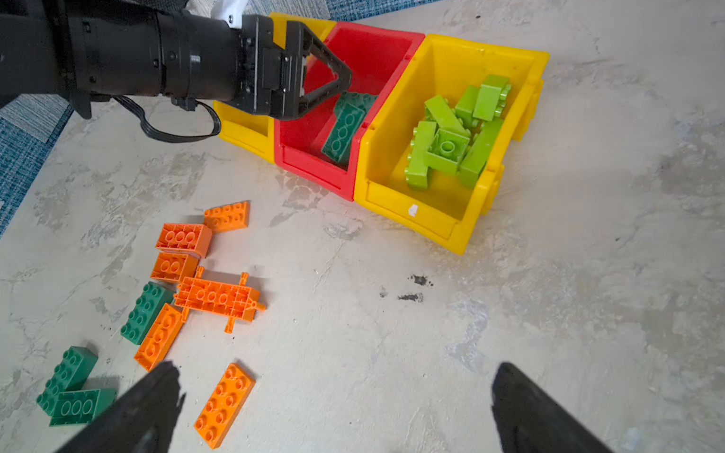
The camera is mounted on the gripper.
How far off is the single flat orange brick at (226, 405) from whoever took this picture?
0.311 m

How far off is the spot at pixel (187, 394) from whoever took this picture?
0.338 m

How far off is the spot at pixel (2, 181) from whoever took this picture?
0.577 m

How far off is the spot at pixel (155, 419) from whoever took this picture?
0.082 m

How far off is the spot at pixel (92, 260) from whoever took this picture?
0.448 m

